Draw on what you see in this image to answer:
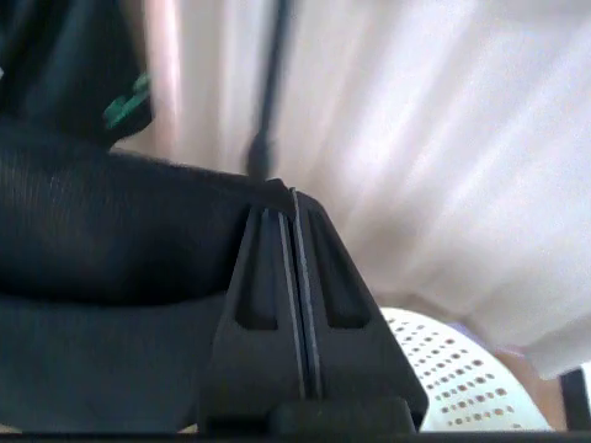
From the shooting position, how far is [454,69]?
0.569 meters

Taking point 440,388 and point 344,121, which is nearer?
point 344,121

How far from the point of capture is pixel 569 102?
1.866 ft

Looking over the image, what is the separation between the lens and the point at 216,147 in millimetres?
814

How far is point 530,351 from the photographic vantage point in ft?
3.887

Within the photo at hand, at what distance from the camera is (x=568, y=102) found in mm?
569

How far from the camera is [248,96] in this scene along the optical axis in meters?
0.686

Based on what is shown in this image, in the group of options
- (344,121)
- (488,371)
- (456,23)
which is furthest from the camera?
(488,371)

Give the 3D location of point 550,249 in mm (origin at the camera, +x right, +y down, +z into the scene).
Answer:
(497, 54, 820)

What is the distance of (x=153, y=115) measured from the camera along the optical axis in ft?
2.496

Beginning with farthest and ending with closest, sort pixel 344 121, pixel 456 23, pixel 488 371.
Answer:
pixel 488 371, pixel 344 121, pixel 456 23

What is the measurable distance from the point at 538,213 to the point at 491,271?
0.716 ft

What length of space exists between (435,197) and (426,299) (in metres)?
0.415

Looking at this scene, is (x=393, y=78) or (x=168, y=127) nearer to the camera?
(x=393, y=78)

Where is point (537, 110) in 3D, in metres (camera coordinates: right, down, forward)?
(0.338, -0.156, 0.587)

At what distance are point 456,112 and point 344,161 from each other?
21.2 cm

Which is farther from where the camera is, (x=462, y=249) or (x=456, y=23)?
(x=462, y=249)

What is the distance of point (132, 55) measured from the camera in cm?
64.2

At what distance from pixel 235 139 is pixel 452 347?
645 mm

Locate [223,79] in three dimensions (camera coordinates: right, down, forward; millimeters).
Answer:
(-122, -242, 670)

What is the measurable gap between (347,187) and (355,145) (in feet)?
0.384

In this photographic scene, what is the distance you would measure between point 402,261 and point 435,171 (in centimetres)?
31.7

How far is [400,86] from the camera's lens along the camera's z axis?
608mm
